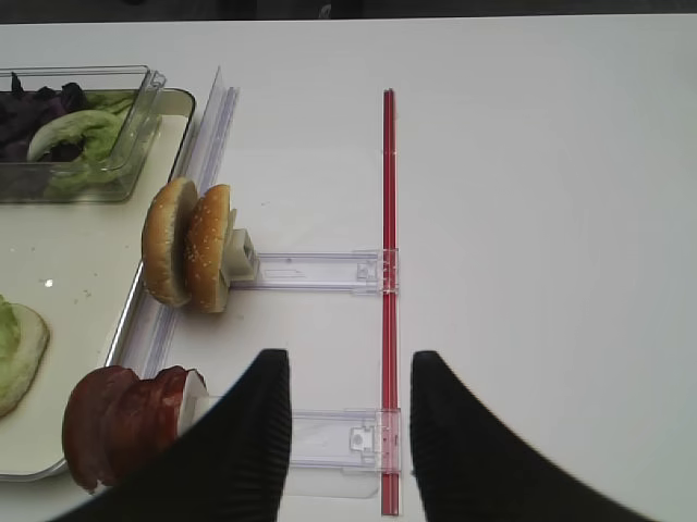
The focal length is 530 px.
Would pixel (478, 70) be farther from the viewpoint than pixel (179, 161)? Reply YES or NO.
Answer:
YES
Of the two, pixel (205, 445) and pixel (77, 467), which one is farther back? Answer in a sentence.
Answer:
In terms of distance to the camera, between pixel (205, 445) and pixel (77, 467) the larger belongs to pixel (77, 467).
How much is the distance from pixel (8, 62) to pixel (77, 467), in centimeters? Answer in a sentence.
Answer:
The Euclidean distance from pixel (8, 62) to pixel (77, 467) measures 51.9 cm.
I'd like to know which is nearer the camera: pixel (538, 504) or pixel (8, 62). Answer in a sentence.
Answer:
Between pixel (538, 504) and pixel (8, 62), the lens is nearest to pixel (538, 504).
Tell me how far into the scene pixel (551, 303) sits, measured from the camera. (in centimeters) Answer in a sentence.
Answer:
The z-distance from the camera to pixel (551, 303) is 39.0 cm.
Please estimate how far pixel (538, 504) lies from pixel (205, 445). (in centimeters) Answer in a sentence.
Answer:
In the real scene, pixel (538, 504) and pixel (205, 445) are separated by 4.5 cm, point to point.
